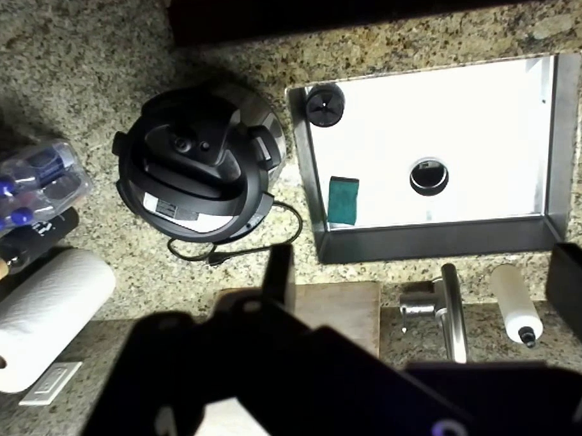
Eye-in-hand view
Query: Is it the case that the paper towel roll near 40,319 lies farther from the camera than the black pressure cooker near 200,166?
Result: Yes
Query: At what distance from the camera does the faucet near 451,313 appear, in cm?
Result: 67.1 cm.
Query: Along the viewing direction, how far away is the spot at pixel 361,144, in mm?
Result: Depth: 1070 mm.
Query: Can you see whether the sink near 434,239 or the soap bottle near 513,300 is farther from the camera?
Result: The sink, by depth.
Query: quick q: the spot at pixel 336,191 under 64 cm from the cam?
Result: No
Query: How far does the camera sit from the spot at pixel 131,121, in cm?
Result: Estimated at 95.5 cm.
